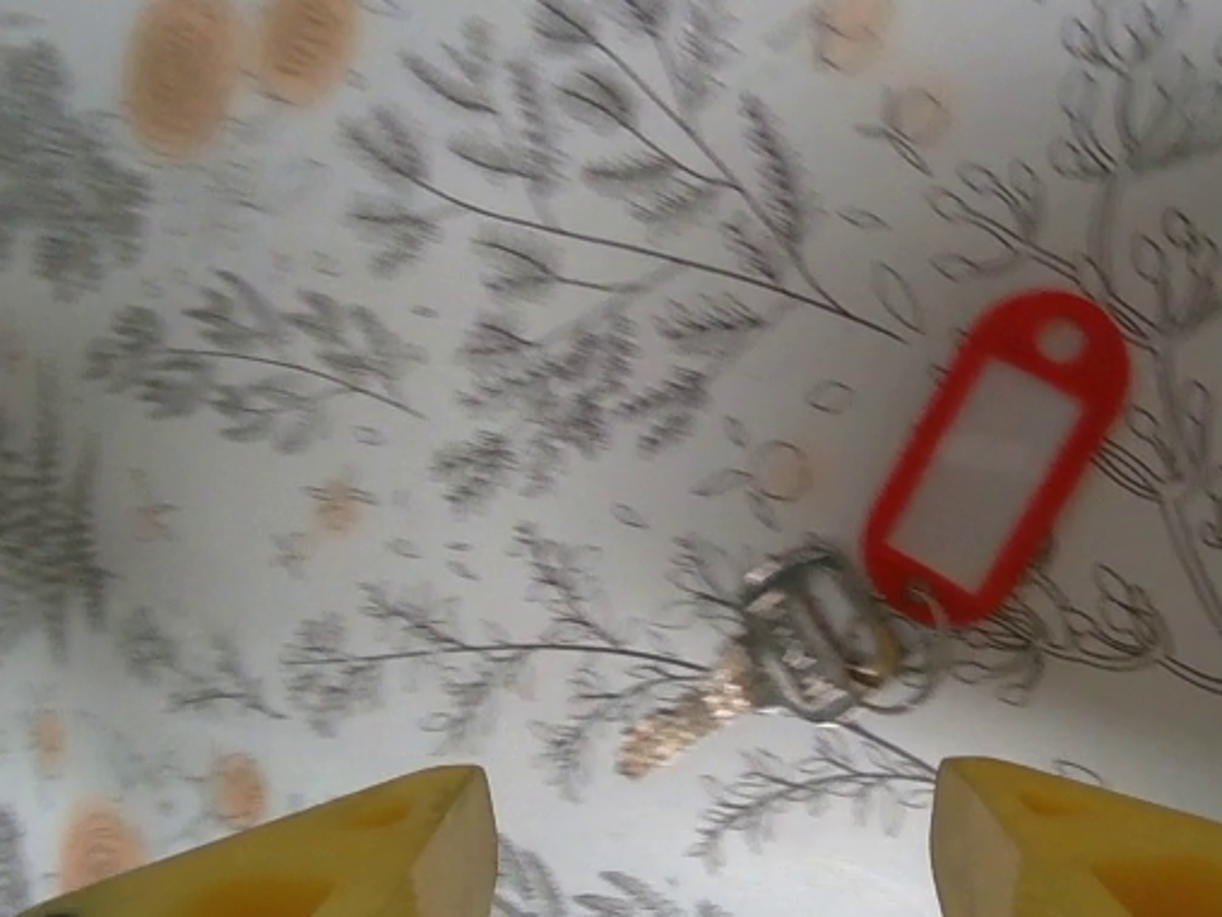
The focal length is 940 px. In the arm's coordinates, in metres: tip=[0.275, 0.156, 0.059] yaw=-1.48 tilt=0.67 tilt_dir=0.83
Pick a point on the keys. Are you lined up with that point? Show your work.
Keys: pixel (804, 641)
Where the gripper would land if it went straight down: (868, 702)
Gap right in the image: about -0.009 m
Gap up in the image: about 0.009 m
Image right, in the arm's axes = (cos(yaw), sin(yaw)) = (cos(-1.48), sin(-1.48)) = (0.091, -0.996)
Image up, in the arm's axes = (-sin(yaw), cos(yaw)) = (0.996, 0.091)
Move = gap right * image right + gap up * image up = -0.009 * (0.091, -0.996) + 0.009 * (0.996, 0.091) = (0.008, 0.010) m
New position = tip + move = (0.275, 0.156) + (0.008, 0.010) = (0.283, 0.166) m
Distance to move = sqrt(0.008^2 + 0.010^2) = 0.013 m
Lined up (within 0.02 m)? 0.013 < 0.02, so yes
